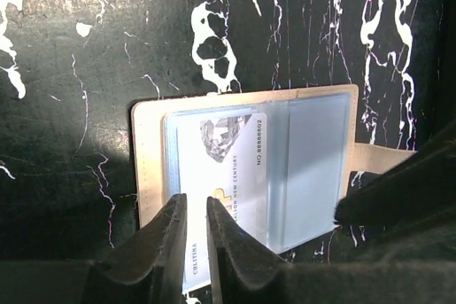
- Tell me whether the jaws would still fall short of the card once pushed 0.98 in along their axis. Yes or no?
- Yes.
